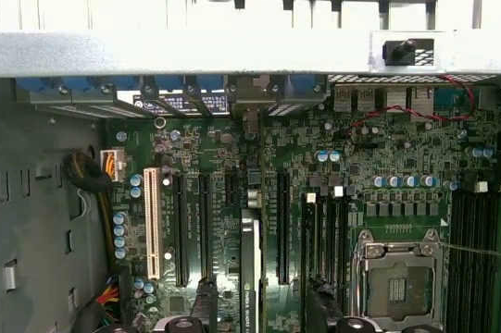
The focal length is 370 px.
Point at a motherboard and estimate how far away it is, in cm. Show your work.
Pixel: (323, 203)
Edges: (130, 269), (454, 220)
Apparent size = sqrt((454 - 130)^2 + (269 - 220)^2) = 328 px
Real size ≈ 26.7 cm
Depth = focal length * real size / apparent size = 370 * 26.7 / 328 = 30.1 cm
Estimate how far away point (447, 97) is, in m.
0.28
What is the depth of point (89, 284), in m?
0.26
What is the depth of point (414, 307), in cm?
30.3
